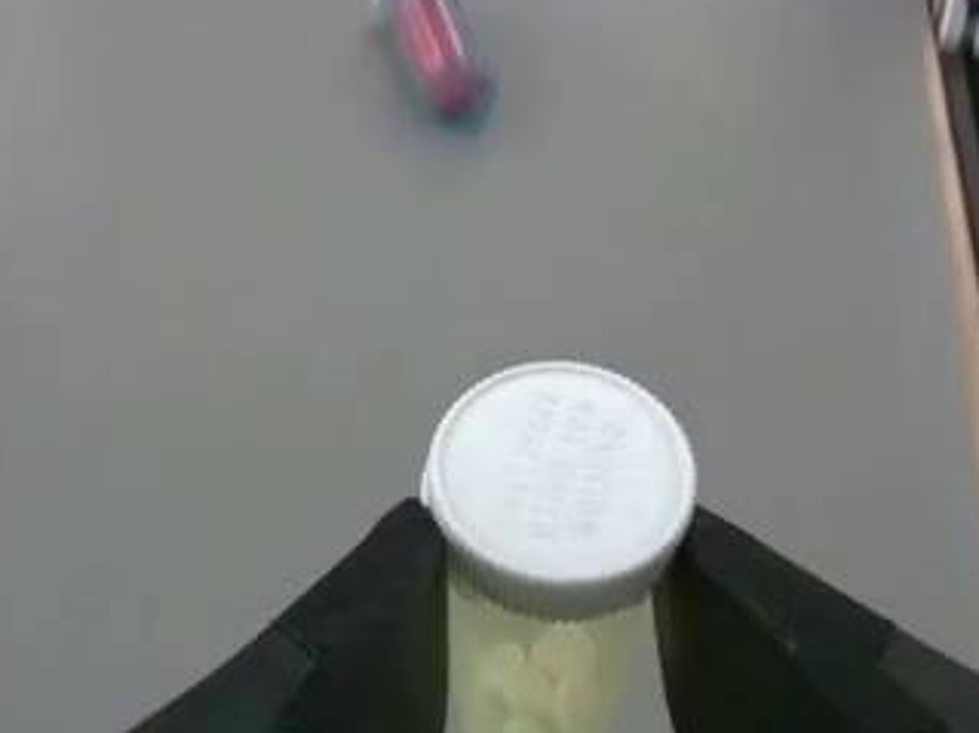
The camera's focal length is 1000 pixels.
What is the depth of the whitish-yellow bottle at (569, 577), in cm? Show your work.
Actual span ~ 2.0 cm
Opposite edges: (446, 538), (647, 603)
Span in the image = sqrt((647 - 446)**2 + (603 - 538)**2) = 211 px
Distance = focal length * actual span / span in the image = 1000 * 2.0 / 211 = 9.5 cm
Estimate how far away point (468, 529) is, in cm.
8.8
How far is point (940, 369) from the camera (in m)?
0.225
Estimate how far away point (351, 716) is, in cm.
6.3
